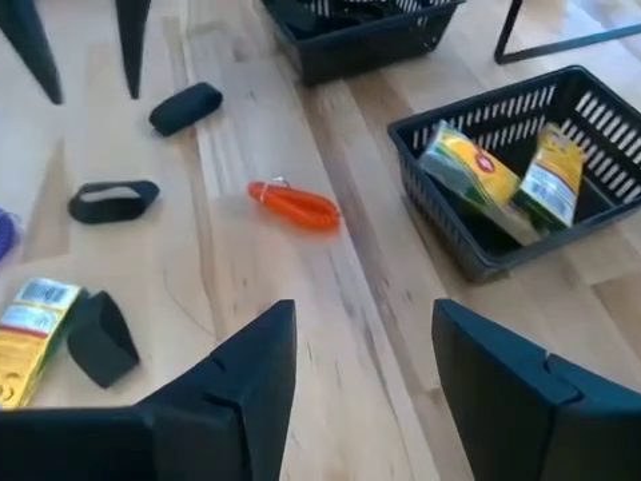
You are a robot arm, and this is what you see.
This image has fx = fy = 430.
The image puts point (290, 348) at a depth of 3.6 inches.
In this image, the depth of point (633, 277) is roughly 10.5 inches.
Point (438, 337) is at a depth of 3.9 inches.
Between point (367, 43) and point (509, 298), the object deeper in the scene is point (367, 43).
Measured from the camera, point (528, 452) is 2.6 inches away.
Point (126, 315) sits 10.4 inches from the camera.
The estimated distance from point (290, 348) to point (438, 337) is 1.4 inches.
